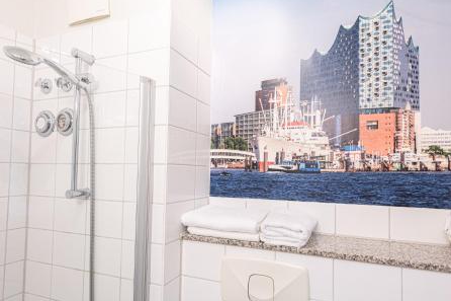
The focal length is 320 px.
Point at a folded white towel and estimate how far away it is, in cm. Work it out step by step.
Pixel: (224, 219)
Edge pixels: (181, 217), (262, 220)
Size in the image = √((262 − 181)² + (220 − 217)²) = 81 px
Actual size ≈ 30.7 cm
Distance = focal length × actual size ÷ size in the image = 320 × 30.7 ÷ 81 = 121.3 cm
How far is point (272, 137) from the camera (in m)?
1.442
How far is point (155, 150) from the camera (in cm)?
118.9
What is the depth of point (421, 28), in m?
1.197
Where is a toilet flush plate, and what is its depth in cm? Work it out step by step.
Pixel: (266, 286)
Edge pixels: (221, 276), (308, 296)
Size in the image = √((308 − 221)² + (296 − 276)²) = 89 px
Actual size ≈ 31.7 cm
Distance = focal length × actual size ÷ size in the image = 320 × 31.7 ÷ 89 = 114.0 cm
